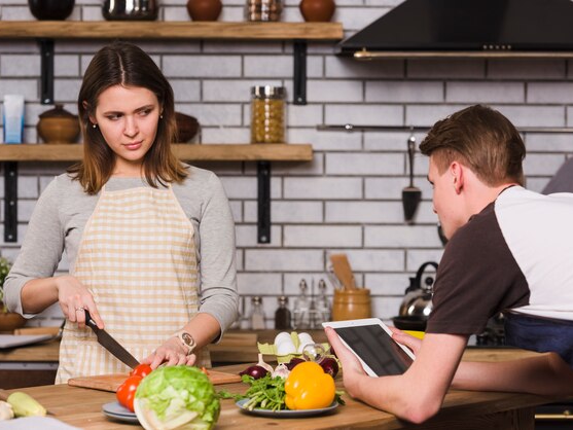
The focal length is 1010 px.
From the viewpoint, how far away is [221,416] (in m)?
2.03

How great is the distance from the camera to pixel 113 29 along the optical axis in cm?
416

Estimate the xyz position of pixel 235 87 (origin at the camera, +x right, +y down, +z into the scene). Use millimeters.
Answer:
(-224, -554, 4394)

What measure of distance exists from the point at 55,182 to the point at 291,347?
791 millimetres

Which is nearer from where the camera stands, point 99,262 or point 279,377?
point 279,377

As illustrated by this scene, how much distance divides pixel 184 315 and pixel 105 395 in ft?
1.71

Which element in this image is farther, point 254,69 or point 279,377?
point 254,69

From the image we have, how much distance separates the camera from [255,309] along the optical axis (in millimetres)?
4308

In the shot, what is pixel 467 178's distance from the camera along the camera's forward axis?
7.07 ft

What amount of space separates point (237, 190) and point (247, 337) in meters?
0.74

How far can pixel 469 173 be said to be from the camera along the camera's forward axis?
2.15 m

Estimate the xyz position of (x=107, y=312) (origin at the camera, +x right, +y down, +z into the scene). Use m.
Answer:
(-0.48, 0.26, 2.69)

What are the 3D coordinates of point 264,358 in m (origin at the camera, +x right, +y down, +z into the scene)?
(-0.08, 0.51, 3.59)

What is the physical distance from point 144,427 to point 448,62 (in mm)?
2957

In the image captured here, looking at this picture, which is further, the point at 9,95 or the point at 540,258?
the point at 9,95

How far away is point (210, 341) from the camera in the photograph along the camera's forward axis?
8.51 ft

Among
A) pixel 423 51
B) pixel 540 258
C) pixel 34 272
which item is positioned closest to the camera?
pixel 540 258

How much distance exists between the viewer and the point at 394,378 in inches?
82.9

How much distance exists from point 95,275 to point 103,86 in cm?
50

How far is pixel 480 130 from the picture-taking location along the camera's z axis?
215 centimetres

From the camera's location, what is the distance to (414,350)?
2398 mm

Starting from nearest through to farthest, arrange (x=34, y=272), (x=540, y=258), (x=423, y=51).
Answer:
(x=540, y=258) → (x=34, y=272) → (x=423, y=51)

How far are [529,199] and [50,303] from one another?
4.34 ft
